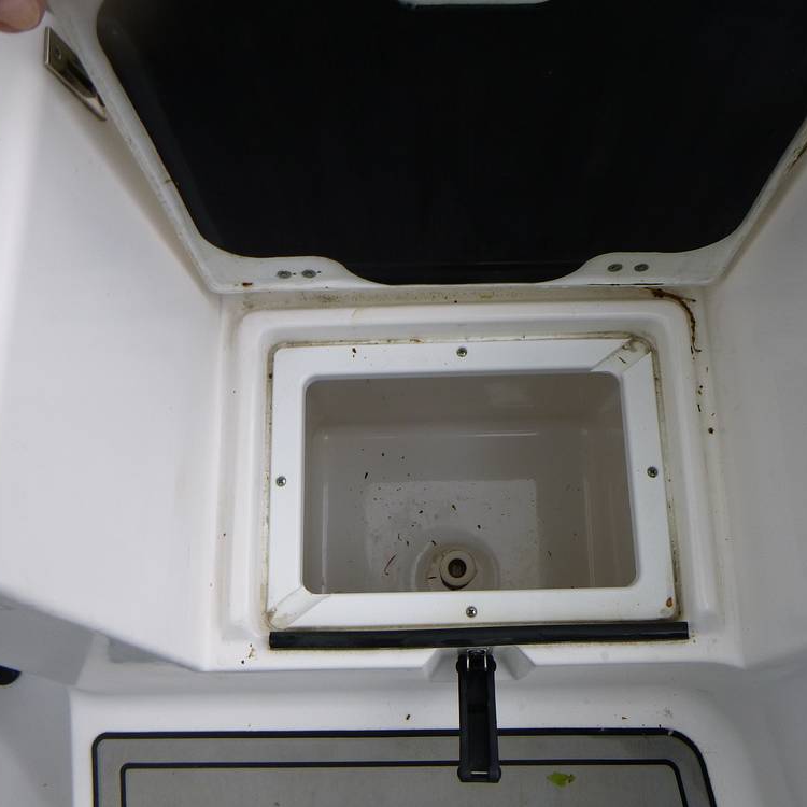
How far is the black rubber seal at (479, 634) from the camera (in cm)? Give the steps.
Opposite edges: (267, 642), (688, 631)
Real span ~ 34.3 cm
Span in the image = sqrt((688 - 267)**2 + (642 - 631)**2) = 421 px
Focal length ~ 780 px
Depth = focal length * real span / span in the image = 780 * 34.3 / 421 = 63.5 cm
